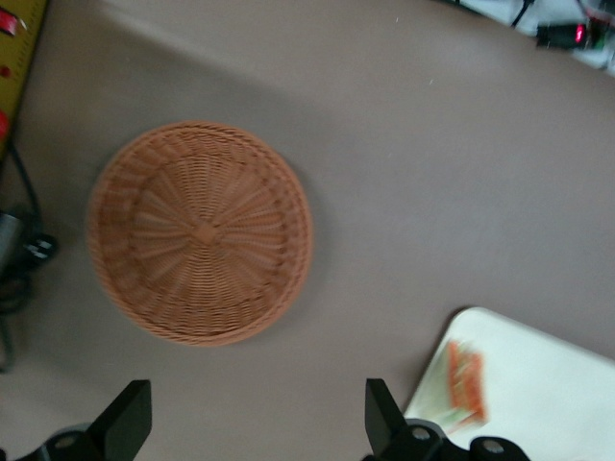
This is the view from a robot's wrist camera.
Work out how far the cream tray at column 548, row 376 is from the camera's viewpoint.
about 21.8 inches
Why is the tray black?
It isn't black; it's white.
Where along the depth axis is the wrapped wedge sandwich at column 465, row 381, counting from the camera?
about 21.6 inches
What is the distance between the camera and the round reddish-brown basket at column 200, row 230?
about 20.5 inches
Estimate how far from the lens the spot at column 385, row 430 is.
about 4.5 inches
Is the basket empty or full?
The basket is empty.
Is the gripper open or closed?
The gripper is open, with its fingers spread apart.
